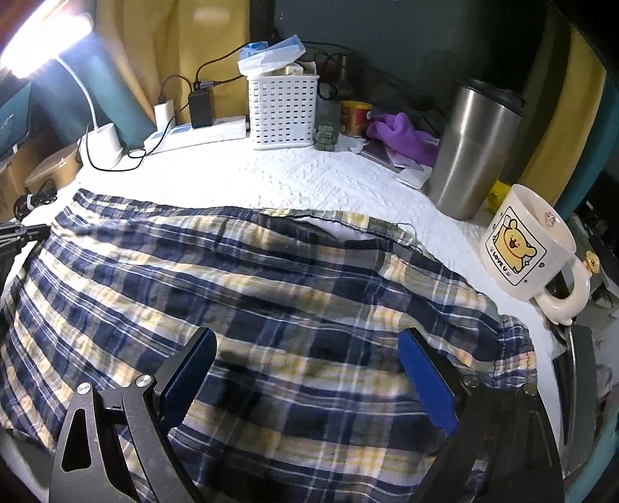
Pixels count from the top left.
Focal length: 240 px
Compute the depth of the surface at 388,192 in camera coordinates.
1: 262 millimeters
2: 573 millimeters
3: 1250 millimeters
4: 2728 millimeters
1

Tell which is farther away: the surface at 371,418 or the surface at 194,292.
1: the surface at 371,418
2: the surface at 194,292
2

Which of the two, the surface at 120,346 or the surface at 336,441, is further from the camera?
1: the surface at 336,441
2: the surface at 120,346
2

